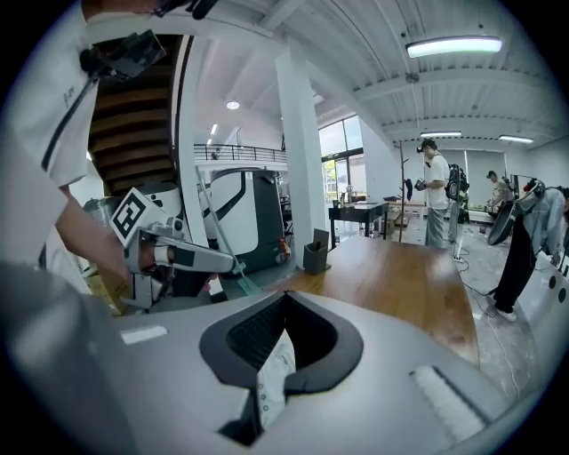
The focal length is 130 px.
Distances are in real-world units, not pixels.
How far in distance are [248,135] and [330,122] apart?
155.42 inches

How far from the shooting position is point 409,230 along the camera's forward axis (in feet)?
8.846

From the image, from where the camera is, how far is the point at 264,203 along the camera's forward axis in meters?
1.284

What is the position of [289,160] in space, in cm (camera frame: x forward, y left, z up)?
(110.2, -3.0, 57.1)

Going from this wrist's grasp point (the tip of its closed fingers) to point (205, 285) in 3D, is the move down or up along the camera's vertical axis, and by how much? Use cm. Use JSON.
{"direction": "down", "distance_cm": 3.9}

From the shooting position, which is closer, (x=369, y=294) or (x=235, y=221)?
(x=369, y=294)

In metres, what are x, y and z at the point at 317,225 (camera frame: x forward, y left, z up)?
(1.125, -0.272, 0.004)

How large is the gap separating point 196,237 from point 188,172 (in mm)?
413

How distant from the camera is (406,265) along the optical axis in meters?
0.431

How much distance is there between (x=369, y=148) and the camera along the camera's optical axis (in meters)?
4.446

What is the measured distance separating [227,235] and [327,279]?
97.6 centimetres

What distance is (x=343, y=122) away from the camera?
5.068m

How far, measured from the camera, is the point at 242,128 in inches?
214.85

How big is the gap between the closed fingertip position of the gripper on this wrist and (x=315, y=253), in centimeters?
39.9

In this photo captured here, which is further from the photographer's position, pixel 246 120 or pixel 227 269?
pixel 246 120

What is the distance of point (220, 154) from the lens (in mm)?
5670

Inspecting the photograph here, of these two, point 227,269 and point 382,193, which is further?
point 382,193

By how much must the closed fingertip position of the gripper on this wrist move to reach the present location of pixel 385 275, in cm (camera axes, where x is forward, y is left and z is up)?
(30.0, -36.8, -13.0)

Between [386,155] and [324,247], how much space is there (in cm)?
577.8

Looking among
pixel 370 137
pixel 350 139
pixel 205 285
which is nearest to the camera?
pixel 205 285

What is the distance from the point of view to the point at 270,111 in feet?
16.650

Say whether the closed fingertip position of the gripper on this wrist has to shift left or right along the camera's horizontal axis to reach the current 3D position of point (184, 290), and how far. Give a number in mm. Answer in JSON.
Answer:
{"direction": "left", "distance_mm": 148}

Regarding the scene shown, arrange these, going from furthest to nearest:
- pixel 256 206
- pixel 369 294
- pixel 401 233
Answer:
pixel 401 233 > pixel 256 206 > pixel 369 294

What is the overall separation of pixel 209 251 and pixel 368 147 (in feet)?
20.840

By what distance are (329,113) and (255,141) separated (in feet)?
12.120

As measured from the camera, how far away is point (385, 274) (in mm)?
415

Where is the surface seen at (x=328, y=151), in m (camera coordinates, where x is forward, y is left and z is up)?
(6.098, -2.143, 3.748)
